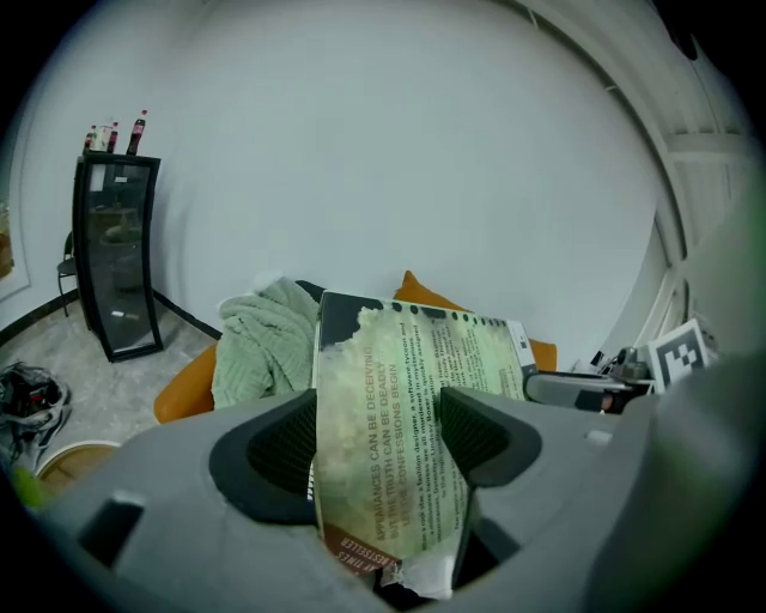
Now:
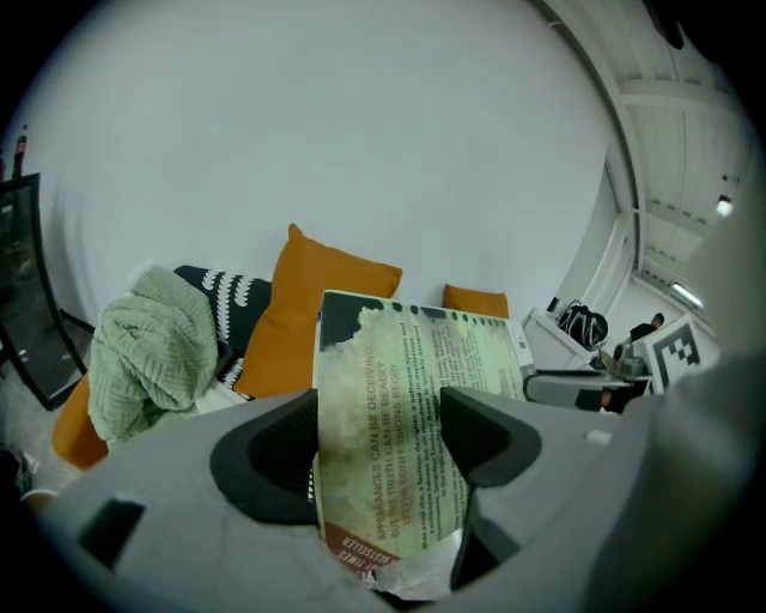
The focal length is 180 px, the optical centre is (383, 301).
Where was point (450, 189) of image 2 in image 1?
[524, 257]
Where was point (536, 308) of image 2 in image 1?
[580, 360]
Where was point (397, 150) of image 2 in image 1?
[490, 224]
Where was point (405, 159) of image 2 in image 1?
[494, 232]
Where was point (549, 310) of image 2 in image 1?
[593, 364]
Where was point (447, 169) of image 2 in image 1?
[523, 241]
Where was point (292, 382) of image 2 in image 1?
hidden
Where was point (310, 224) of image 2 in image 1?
[419, 272]
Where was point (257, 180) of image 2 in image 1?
[385, 231]
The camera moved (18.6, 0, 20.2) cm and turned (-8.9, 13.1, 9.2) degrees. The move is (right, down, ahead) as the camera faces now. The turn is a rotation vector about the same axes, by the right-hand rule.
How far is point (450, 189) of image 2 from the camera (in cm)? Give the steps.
Match in image 1: (524, 257)
Lens distortion: too large to triangulate
Depth ≈ 57.8 cm
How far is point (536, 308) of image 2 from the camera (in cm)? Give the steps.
Match in image 1: (580, 360)
Lens distortion: too large to triangulate
Depth ≈ 109.3 cm
